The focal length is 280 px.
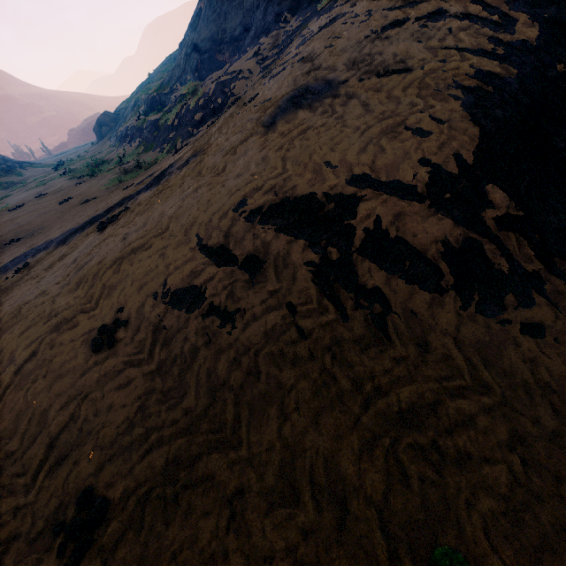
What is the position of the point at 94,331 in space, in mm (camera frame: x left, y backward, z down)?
(2429, -3641, 620)

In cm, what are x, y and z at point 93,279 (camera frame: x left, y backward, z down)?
(291, -434, -5)

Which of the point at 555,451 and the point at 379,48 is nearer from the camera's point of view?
the point at 555,451

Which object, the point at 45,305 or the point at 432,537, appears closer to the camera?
the point at 432,537

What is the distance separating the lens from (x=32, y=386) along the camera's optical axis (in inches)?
132

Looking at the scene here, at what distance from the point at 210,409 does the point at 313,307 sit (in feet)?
4.55

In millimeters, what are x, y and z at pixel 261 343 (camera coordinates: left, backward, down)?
(222, -2902, 621)

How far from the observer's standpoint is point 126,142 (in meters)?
21.7

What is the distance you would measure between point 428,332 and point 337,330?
2.59 ft

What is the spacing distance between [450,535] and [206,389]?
6.91 ft

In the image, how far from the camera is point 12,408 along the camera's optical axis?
3.24m

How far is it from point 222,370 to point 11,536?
6.88 ft

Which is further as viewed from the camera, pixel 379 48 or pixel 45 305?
pixel 379 48

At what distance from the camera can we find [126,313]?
11.8 feet

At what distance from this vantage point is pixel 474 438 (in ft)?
6.37

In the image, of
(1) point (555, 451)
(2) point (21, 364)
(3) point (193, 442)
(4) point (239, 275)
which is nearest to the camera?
(1) point (555, 451)

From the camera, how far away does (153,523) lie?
83.7 inches

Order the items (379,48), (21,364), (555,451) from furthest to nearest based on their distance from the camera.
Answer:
(379,48) → (21,364) → (555,451)

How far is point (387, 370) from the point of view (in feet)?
7.91

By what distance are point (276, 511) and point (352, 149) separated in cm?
387

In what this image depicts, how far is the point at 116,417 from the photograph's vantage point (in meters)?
2.80

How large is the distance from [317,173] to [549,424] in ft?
10.7

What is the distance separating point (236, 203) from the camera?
13.1ft
